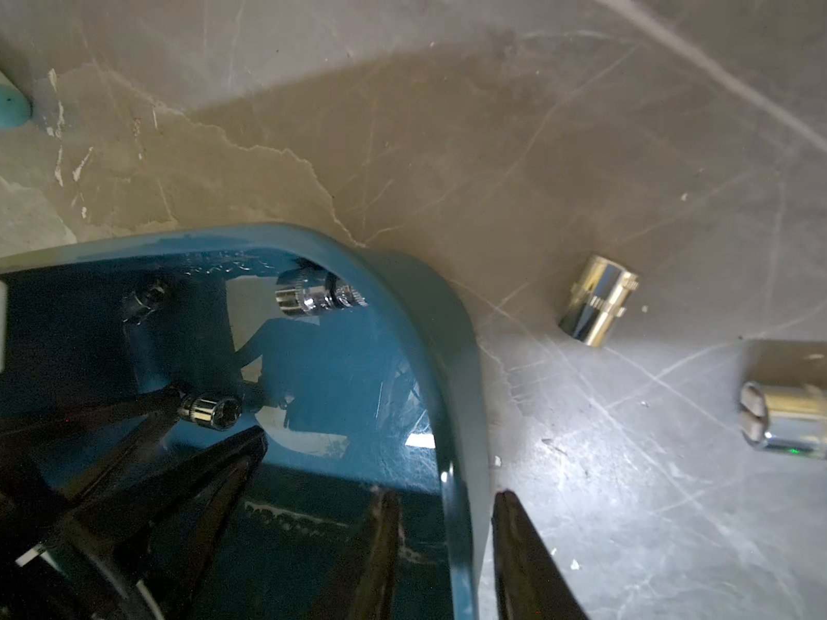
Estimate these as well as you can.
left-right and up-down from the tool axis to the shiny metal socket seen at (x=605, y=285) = Right: 53 mm, then up: 46 mm.
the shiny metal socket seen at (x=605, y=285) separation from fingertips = 80 mm.
